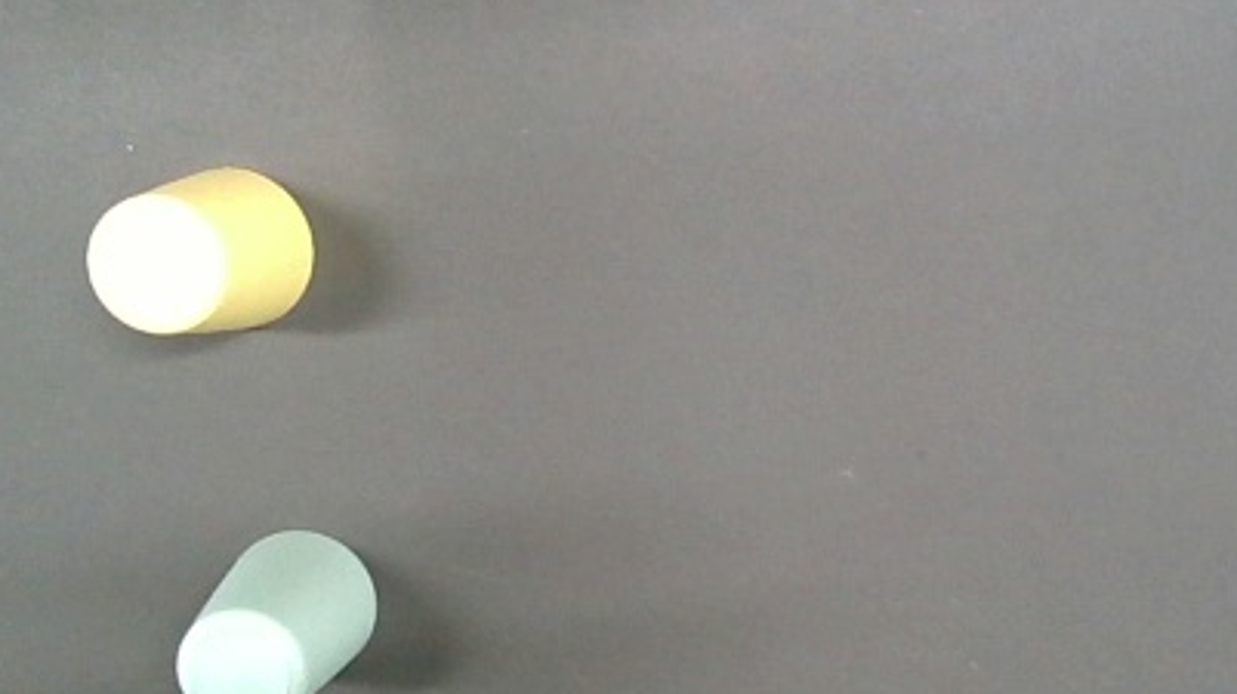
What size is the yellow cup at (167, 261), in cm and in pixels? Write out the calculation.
Physical size ≈ 10.2 cm
Edge pixels: (89, 277), (310, 233)
Size in pixels = √((310 - 89)² + (277 - 233)²) = 225 px
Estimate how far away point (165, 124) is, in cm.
55.0
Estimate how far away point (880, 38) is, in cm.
55.2
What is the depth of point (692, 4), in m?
0.55
